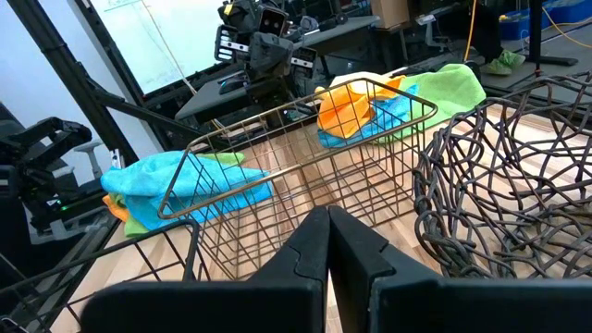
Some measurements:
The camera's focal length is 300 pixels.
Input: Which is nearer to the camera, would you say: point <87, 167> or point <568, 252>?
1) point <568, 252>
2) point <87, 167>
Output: 1)
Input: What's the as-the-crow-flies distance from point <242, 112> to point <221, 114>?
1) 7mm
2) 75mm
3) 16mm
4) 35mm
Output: 2)
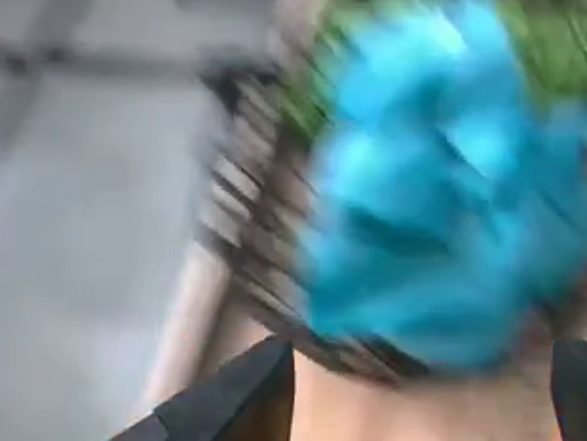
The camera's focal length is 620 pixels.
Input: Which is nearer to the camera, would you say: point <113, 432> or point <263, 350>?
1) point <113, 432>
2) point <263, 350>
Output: 2)
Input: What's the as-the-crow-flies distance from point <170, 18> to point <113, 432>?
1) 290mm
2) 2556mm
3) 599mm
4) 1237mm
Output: 4)
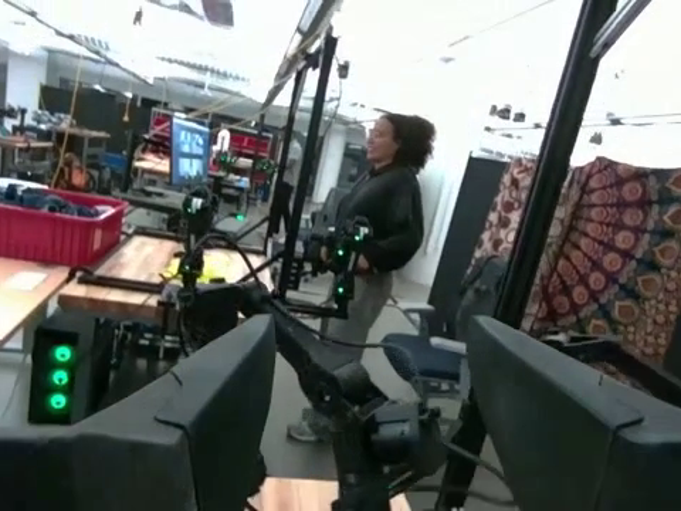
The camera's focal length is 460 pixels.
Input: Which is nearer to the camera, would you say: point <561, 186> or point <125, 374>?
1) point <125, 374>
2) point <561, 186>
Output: 2)
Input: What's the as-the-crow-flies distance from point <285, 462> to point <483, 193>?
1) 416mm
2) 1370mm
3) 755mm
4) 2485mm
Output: 4)
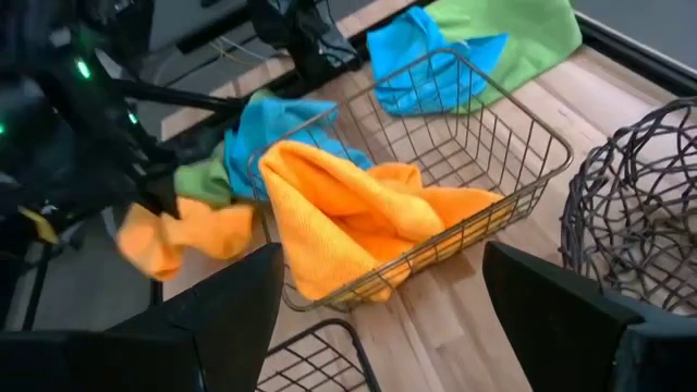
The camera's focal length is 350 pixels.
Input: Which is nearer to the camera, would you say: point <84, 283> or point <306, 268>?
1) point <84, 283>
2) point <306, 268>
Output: 2)
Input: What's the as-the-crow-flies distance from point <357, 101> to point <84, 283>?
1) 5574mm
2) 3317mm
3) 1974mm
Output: 3)
